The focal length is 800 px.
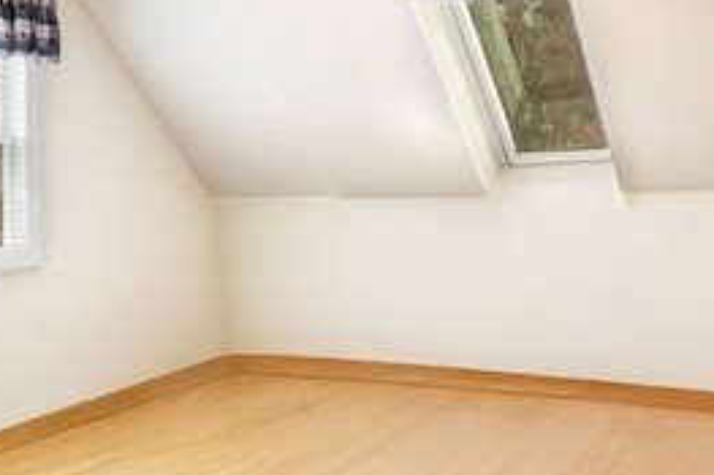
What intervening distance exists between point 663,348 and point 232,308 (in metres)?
2.89

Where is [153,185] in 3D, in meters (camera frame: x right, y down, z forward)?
(-1.23, -0.33, 5.05)

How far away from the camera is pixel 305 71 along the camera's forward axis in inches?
173

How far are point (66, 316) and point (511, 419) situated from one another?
243cm

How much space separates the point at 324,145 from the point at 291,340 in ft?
4.64

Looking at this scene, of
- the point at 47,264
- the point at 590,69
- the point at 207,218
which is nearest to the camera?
the point at 590,69

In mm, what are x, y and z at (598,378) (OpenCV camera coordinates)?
(1354, 779, 4349)

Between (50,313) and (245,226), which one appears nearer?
(50,313)

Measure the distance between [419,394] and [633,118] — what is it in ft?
6.64

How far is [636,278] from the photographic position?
4.18 m

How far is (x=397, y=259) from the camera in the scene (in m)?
5.03

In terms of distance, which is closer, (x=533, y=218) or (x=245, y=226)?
(x=533, y=218)

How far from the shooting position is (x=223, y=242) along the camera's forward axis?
18.4ft

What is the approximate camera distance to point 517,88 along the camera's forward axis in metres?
4.33

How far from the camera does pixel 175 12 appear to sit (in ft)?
14.2

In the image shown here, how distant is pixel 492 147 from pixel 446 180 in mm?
344

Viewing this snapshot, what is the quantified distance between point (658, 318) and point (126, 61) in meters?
3.35

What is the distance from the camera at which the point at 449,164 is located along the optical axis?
455 cm

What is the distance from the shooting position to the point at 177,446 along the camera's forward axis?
400cm

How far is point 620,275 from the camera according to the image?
167 inches

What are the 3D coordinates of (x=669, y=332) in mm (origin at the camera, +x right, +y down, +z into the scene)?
(1663, 500, 4101)

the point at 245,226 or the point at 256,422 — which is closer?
the point at 256,422

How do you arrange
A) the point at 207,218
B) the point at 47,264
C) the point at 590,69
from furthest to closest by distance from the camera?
the point at 207,218 > the point at 47,264 > the point at 590,69
